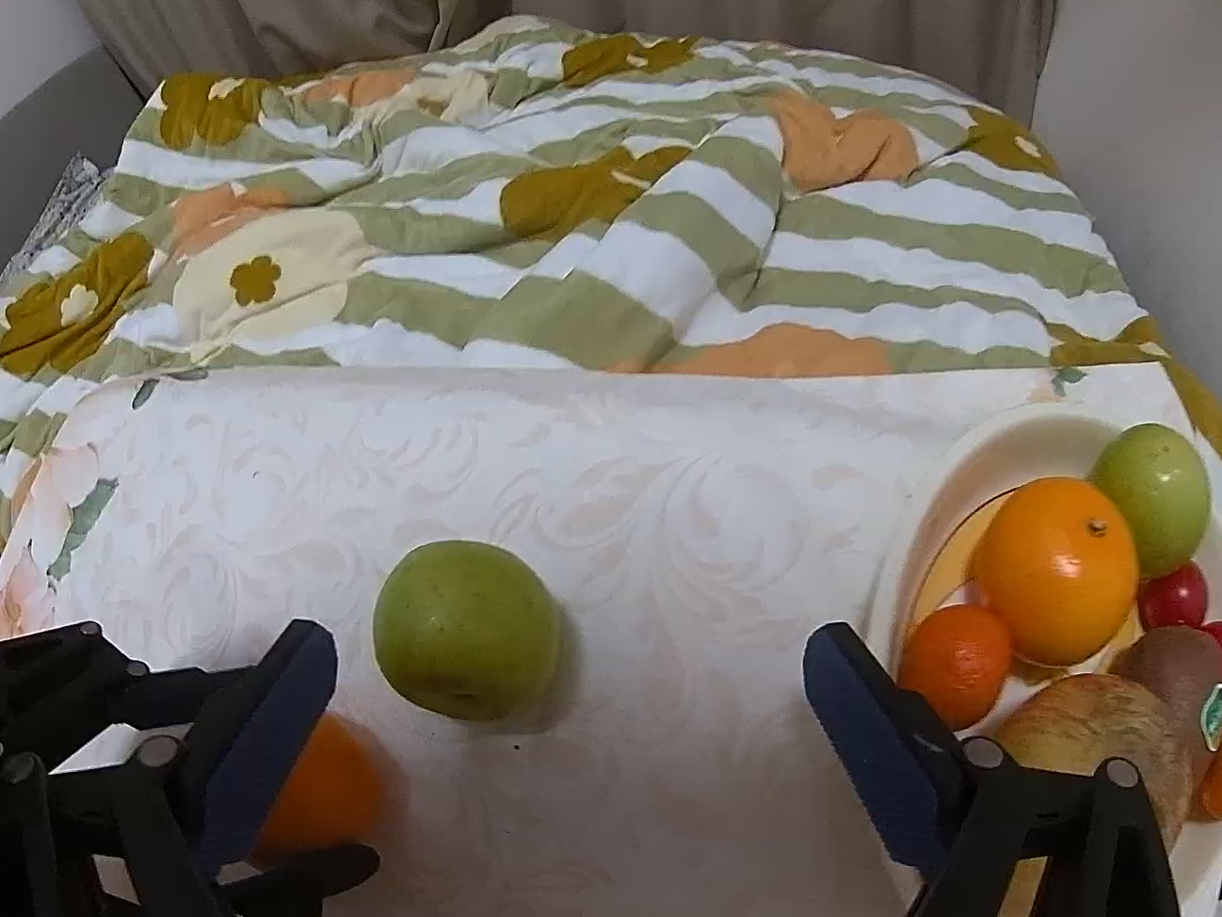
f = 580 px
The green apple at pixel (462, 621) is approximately five centimetres in width.
